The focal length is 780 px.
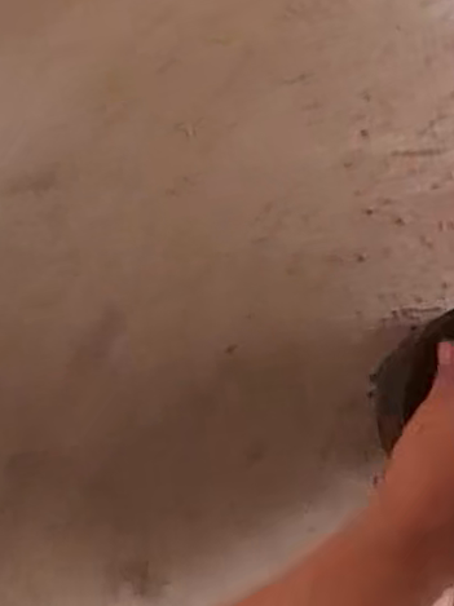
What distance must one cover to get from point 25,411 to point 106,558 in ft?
0.442

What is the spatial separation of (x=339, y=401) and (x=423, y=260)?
0.143 m

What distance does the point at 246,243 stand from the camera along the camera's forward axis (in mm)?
675

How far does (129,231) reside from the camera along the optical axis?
2.164 feet

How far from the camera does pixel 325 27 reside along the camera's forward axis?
747 millimetres

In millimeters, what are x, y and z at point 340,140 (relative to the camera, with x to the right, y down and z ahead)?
(97, -144, 713)

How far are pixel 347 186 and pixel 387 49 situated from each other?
141 mm

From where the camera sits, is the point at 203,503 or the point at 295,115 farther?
the point at 295,115

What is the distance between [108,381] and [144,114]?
0.244 metres

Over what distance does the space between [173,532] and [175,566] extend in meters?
0.025

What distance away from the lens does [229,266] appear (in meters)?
0.667

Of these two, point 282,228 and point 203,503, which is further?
point 282,228

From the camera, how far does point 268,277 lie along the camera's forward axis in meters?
0.670

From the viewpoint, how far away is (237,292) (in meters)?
0.664

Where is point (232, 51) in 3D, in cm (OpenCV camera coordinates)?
(0.2, -23.3, 73.1)

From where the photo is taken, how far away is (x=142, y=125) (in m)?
0.692

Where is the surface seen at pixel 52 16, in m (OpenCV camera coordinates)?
(-0.162, -0.266, 0.707)

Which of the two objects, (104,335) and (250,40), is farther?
(250,40)

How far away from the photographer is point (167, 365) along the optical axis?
0.645 meters

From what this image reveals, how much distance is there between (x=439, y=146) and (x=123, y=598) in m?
0.469

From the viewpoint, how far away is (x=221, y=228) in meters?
0.675
